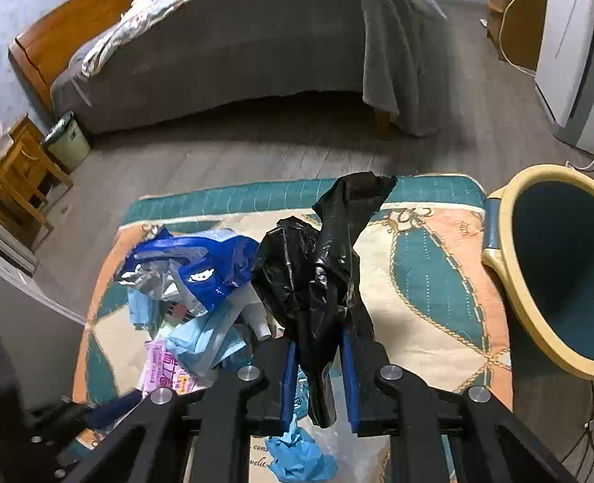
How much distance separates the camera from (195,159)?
2.802ft

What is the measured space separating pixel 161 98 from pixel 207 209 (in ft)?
2.65

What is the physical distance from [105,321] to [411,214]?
40.5 cm

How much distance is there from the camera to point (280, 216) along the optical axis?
319 millimetres

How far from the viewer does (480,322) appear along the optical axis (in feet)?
0.66

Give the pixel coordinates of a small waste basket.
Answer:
(68, 139)

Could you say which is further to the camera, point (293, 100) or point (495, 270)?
point (293, 100)

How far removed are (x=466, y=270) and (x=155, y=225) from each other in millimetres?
388

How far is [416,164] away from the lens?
0.63m

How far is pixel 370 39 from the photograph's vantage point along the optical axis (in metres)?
0.44

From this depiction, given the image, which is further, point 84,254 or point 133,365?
point 84,254

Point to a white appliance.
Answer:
(591,56)

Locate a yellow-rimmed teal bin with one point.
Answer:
(578,268)

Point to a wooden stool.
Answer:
[19, 180]

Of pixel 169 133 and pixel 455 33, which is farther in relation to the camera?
pixel 455 33

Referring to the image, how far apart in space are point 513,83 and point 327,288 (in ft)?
4.21

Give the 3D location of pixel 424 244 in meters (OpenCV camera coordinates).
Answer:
(0.125, 0.003, 0.258)

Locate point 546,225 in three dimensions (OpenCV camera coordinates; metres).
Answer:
(0.355, -0.028, 0.289)

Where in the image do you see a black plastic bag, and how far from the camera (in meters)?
(315, 273), 0.105 meters

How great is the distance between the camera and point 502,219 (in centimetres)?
21.8

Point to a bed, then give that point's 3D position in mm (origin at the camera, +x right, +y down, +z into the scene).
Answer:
(241, 42), at (-155, -516, 594)

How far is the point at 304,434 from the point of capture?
0.566ft

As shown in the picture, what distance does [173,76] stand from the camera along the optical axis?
0.76 metres
